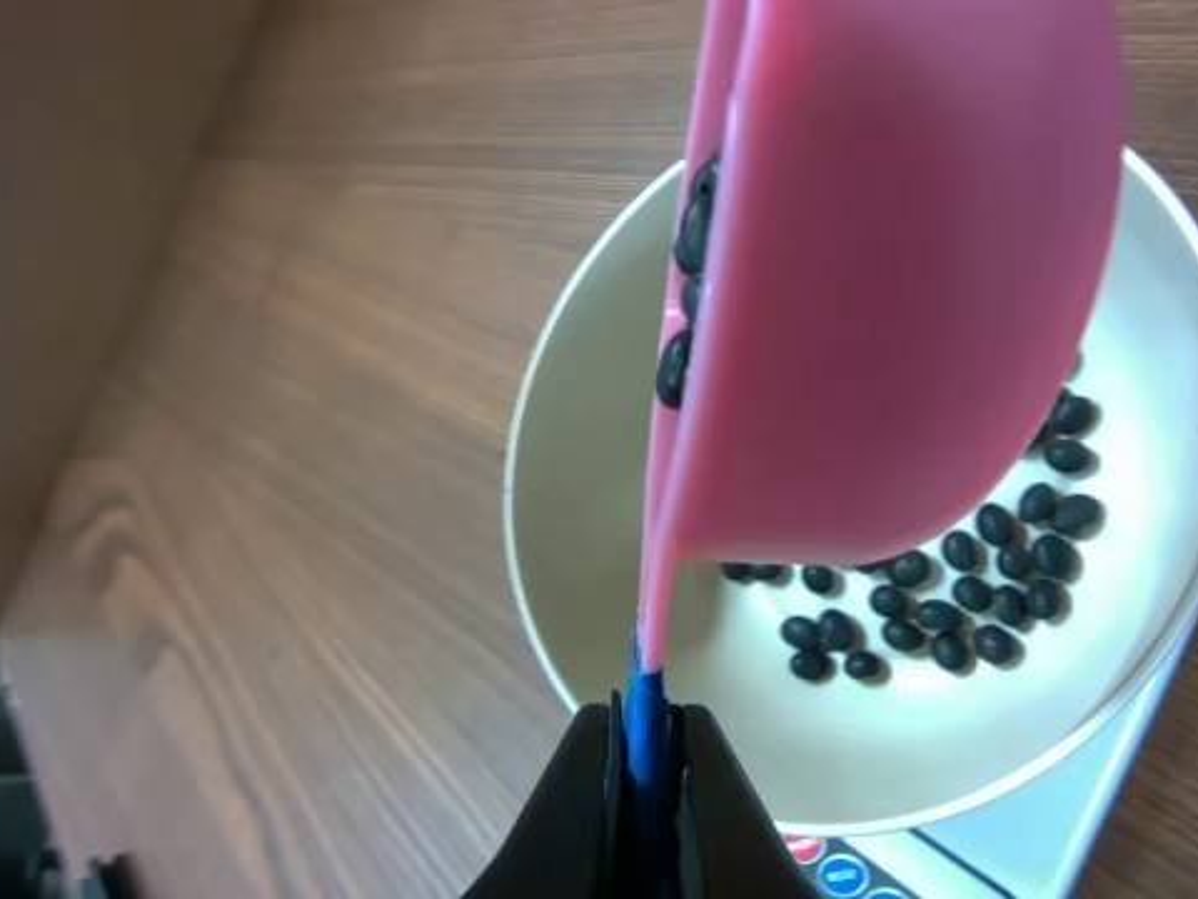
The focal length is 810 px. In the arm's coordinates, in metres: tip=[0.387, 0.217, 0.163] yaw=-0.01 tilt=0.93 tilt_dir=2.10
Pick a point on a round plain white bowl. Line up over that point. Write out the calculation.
Round plain white bowl: pixel (869, 760)
Going straight down, the gripper lands at: (934, 736)
Offset right in the picture: about -0.014 m
Offset up in the picture: about -0.005 m
Picture right, in the arm's axes = (cos(yaw), sin(yaw)) = (cos(-0.01), sin(-0.01)) = (1.000, -0.010)
Picture up, in the arm's axes = (-sin(yaw), cos(yaw)) = (0.010, 1.000)
Move = offset right * picture right + offset up * picture up = -0.014 * (1.000, -0.010) + (-0.005) * (0.010, 1.000) = (-0.014, -0.005) m
Goal = tip + move = (0.387, 0.217) + (-0.014, -0.005) = (0.373, 0.212) m
Distance to move = sqrt((-0.014)^2 + (-0.005)^2) = 0.015 m
Lined up before the move (within 0.02 m)? 0.015 < 0.02, so yes
